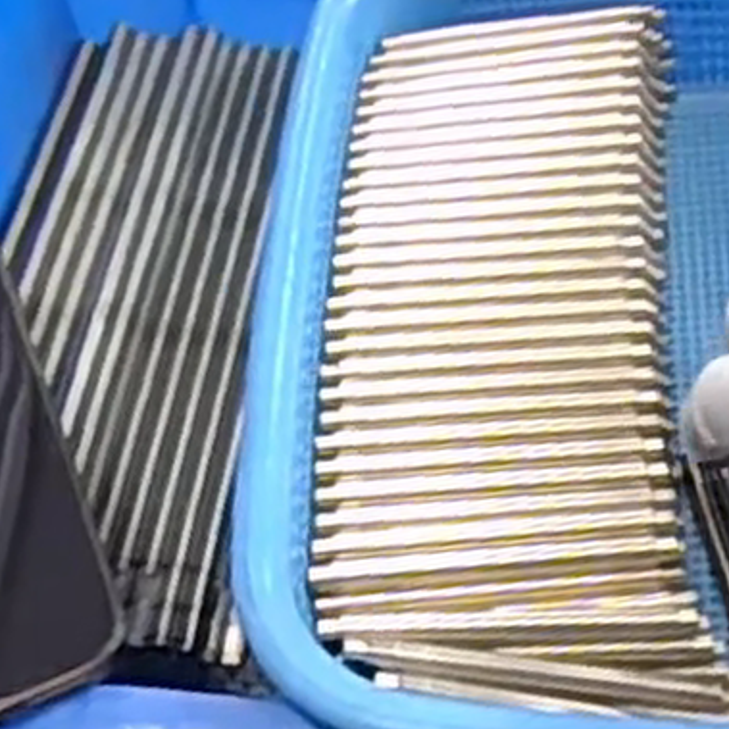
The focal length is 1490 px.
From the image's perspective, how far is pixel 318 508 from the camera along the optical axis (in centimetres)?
39.8

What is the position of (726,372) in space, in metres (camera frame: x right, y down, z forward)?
(0.093, 0.002, 0.381)

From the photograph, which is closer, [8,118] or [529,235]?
[529,235]

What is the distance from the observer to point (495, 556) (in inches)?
15.39

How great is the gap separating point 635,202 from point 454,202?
57mm

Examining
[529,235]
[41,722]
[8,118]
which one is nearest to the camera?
[41,722]

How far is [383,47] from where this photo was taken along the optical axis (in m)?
0.501

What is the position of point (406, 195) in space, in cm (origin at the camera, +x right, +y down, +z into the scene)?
(1.3, -5.3, 46.5)

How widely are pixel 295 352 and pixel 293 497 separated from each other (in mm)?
43

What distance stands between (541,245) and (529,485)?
0.086m

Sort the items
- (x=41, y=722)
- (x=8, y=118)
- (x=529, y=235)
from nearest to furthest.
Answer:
(x=41, y=722) → (x=529, y=235) → (x=8, y=118)

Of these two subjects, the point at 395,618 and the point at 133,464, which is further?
the point at 133,464

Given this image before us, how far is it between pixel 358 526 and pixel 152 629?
0.078m

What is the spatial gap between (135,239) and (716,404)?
216mm

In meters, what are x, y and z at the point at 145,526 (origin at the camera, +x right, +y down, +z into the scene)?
(-0.064, 0.047, 0.458)

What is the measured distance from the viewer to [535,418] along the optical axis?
1.370ft

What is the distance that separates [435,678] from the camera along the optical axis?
0.364 meters

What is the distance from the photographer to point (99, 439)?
1.530 ft

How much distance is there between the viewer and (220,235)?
51.5 cm

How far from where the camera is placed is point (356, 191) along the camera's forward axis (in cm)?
46.5

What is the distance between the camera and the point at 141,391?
480 mm

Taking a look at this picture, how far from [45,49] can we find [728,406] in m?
0.298

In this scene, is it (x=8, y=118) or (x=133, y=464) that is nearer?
(x=133, y=464)
